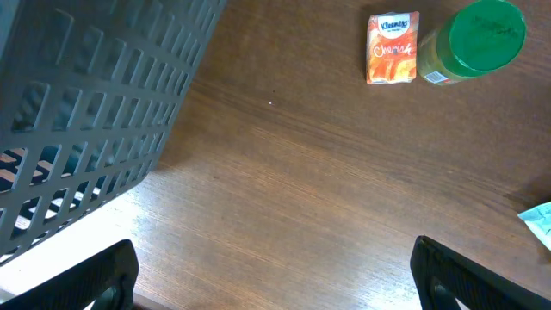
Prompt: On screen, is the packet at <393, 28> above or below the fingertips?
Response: In the image, the packet at <393, 28> is above the fingertips.

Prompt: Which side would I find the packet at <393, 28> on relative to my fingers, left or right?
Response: Right!

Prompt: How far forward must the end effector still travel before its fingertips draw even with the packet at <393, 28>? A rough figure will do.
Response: Around 0.28m forward.

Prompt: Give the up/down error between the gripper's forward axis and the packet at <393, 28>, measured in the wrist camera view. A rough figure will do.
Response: Moving 0.06m up aligns it.

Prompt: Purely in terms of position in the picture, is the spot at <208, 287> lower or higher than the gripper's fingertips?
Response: The spot at <208, 287> is lower in the picture.

